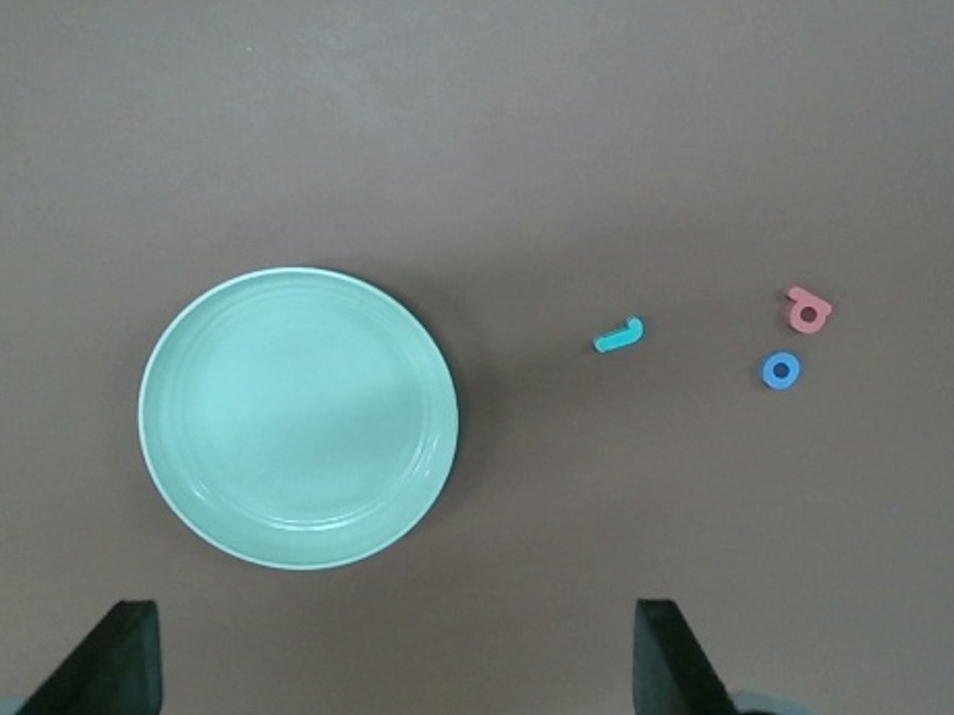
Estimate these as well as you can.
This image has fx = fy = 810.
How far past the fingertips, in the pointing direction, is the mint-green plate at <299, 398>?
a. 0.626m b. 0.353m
b. 0.353m
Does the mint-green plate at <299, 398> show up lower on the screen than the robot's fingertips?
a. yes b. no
b. no
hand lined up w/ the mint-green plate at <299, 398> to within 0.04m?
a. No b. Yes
a. No
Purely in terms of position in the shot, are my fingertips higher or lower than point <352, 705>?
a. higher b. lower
a. higher
